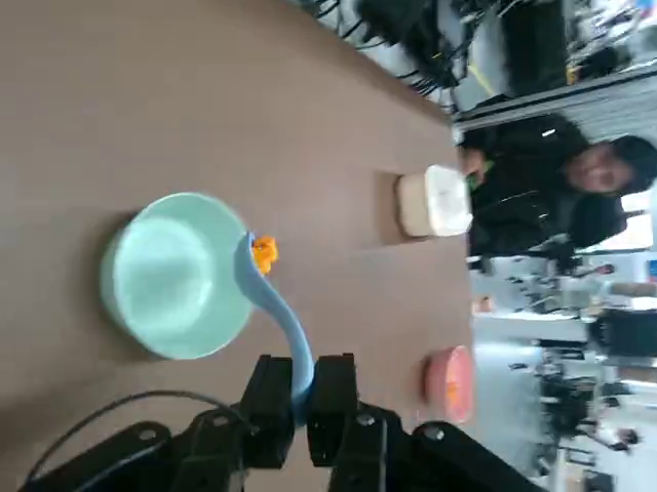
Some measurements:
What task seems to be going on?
The gripper seems to be using a blue utensil to move a small orange item at the green bowl.

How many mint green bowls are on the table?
There is one mint green bowl on the table.

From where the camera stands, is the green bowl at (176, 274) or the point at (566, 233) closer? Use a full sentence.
The green bowl at (176, 274) and the point at (566, 233) differ in depth, and the closer of them is the green bowl at (176, 274).

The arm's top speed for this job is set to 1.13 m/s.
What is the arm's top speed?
1.13 m/s

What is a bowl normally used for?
Holding food

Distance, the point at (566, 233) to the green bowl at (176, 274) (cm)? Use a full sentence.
Going straight from the point at (566, 233) to the green bowl at (176, 274) covers 175.2 cm.

